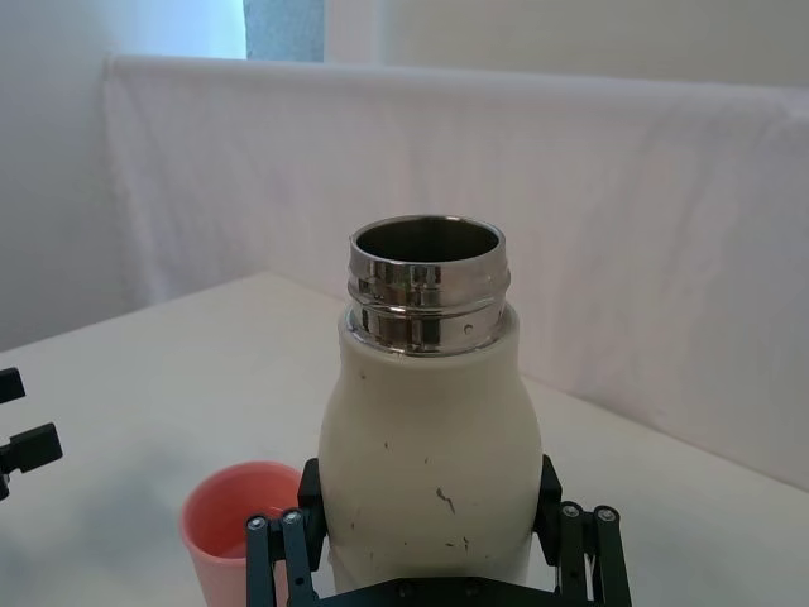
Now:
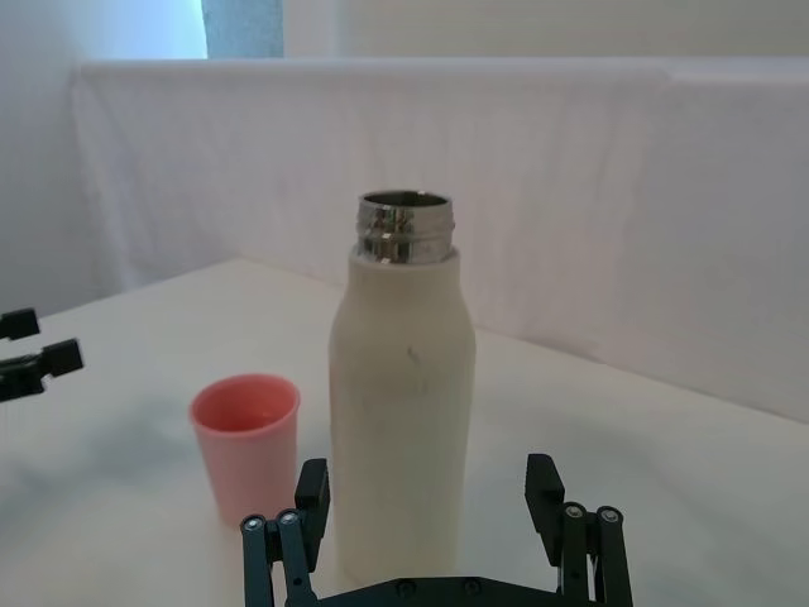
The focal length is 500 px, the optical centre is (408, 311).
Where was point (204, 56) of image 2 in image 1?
[241, 52]
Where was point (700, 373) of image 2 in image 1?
[787, 461]
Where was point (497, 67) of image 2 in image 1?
[564, 89]
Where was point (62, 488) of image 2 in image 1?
[42, 572]
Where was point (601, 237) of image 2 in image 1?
[675, 293]
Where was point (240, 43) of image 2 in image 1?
[279, 39]
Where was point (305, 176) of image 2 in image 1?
[338, 193]
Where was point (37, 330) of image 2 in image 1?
[22, 393]
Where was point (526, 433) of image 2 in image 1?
hidden
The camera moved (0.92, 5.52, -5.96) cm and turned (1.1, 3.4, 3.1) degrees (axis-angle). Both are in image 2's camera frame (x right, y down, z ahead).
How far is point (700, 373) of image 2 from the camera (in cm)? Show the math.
Match in image 1: (787, 461)
Lens distortion: small
Without the rotation = (787, 461) rotated by (-1.1, -3.4, -3.1) degrees = (752, 446)
Parallax in y = 446 - 373 = 73 px
Pixels from centre = 446 - 311 = 135 px
Depth = (focal length * move down - pixels from centre * move ahead) / parallax = (500 * 5.52 - 135 * (-5.96)) / 73 = (2760 - (-804.6)) / 73 = 3564.6 / 73 = 48.8 cm
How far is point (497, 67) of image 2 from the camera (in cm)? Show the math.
Match in image 1: (564, 89)
Lens distortion: small
Without the rotation = (564, 89) rotated by (-1.1, -3.4, -3.1) degrees = (519, 97)
Parallax in y = 97 - 67 = 30 px
Pixels from centre = 97 - 311 = -214 px
Depth = (focal length * move down - pixels from centre * move ahead) / parallax = (500 * 5.52 - (-214) * (-5.96)) / 30 = (2760 - 1275.44) / 30 = 1484.56 / 30 = 49.5 cm
